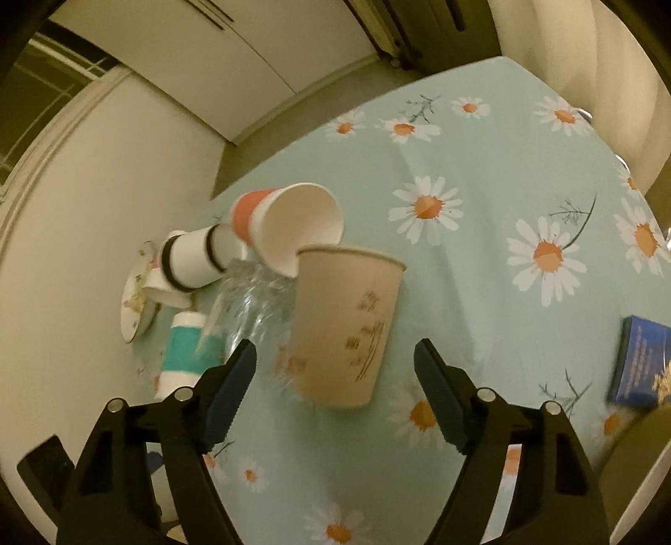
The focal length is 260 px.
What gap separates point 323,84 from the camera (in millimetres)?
1073

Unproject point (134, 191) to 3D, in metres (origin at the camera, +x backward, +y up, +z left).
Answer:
(-0.734, 0.336, 0.762)

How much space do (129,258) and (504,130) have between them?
3.244ft

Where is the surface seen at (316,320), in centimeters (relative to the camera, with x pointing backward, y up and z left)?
(-13.4, -2.2, 0.8)

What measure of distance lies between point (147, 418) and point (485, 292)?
0.183 meters

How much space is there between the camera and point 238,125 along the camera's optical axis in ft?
4.013

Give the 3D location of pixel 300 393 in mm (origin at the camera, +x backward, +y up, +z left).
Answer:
(-137, -65, 18)

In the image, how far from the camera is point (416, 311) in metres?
0.165

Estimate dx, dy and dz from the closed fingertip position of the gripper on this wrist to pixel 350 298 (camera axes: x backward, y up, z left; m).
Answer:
(0.001, 0.027, -0.008)

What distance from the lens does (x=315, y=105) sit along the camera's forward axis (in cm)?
105.9

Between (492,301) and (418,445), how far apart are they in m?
0.104

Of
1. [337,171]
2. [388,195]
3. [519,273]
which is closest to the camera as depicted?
[519,273]

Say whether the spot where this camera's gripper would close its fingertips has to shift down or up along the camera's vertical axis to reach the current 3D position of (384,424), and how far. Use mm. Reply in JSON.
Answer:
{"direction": "down", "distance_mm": 61}

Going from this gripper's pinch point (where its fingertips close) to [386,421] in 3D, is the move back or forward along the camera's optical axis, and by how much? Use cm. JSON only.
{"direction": "forward", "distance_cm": 2.2}

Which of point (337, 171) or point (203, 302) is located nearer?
point (337, 171)

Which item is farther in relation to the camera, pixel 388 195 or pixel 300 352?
pixel 388 195

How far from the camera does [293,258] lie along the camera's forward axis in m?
0.184

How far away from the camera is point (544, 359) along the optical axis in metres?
0.111

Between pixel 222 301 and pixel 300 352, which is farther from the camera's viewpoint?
pixel 222 301

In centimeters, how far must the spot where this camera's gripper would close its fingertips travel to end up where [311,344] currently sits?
1.3

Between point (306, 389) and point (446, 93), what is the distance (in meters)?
0.299

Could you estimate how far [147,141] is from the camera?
2.643 feet

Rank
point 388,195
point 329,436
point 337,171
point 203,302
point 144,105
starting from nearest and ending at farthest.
point 329,436, point 388,195, point 337,171, point 203,302, point 144,105

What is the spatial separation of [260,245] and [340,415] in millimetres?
133

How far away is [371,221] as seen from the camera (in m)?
0.204

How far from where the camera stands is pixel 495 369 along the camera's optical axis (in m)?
0.127

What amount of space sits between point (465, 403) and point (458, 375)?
14 millimetres
